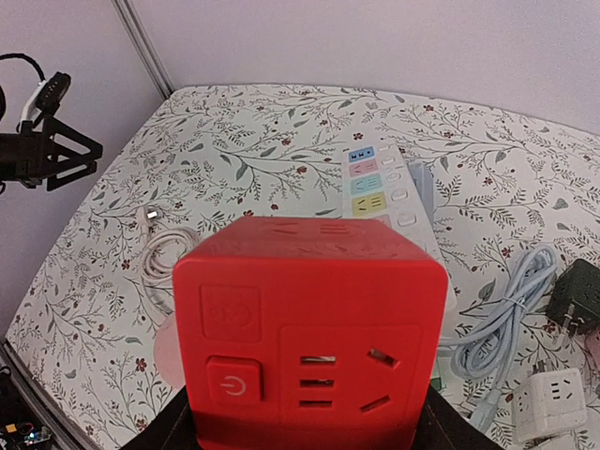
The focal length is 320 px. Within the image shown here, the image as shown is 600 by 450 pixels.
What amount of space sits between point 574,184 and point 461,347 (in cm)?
32.5

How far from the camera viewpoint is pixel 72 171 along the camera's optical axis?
357 mm

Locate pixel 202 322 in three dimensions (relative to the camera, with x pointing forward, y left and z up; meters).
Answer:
(0.064, 0.021, -0.021)

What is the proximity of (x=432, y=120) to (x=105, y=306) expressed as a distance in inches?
23.32

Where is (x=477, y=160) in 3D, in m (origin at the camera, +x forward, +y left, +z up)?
(0.419, -0.262, 0.093)

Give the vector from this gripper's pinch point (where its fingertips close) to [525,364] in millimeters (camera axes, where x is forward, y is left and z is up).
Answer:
(165, -236, -96)

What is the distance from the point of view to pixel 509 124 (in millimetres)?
449

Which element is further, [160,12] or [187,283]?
[160,12]

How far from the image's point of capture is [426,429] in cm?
6.6

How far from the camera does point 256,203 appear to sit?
0.450 metres

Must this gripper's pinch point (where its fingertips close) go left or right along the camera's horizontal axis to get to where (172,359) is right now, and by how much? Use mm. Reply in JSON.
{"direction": "left", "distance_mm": 144}

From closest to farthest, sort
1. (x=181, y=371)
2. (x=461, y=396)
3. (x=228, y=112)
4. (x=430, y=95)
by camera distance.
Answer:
(x=461, y=396) < (x=181, y=371) < (x=430, y=95) < (x=228, y=112)

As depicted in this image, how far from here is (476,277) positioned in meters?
0.326

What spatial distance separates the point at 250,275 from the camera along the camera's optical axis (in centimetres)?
6.2

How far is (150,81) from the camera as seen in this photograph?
27.74 inches

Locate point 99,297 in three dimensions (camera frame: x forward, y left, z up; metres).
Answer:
(0.412, 0.306, -0.113)

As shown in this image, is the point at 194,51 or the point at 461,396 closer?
the point at 461,396

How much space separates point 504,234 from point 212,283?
39.4 cm

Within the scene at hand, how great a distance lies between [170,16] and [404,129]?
0.551 metres

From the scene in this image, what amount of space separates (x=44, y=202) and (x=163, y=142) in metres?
0.287

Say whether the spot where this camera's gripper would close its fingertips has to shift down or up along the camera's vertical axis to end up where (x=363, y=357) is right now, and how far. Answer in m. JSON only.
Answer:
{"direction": "up", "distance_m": 0.024}

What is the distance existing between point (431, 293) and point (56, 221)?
2.363 ft

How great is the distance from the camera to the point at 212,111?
62.4 cm

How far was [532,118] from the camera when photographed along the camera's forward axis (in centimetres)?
44.8

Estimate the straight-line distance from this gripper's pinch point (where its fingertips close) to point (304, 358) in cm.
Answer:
3.6

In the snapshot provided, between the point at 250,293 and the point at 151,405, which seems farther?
the point at 151,405

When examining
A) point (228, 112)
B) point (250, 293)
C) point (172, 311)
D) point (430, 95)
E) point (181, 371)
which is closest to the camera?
point (250, 293)
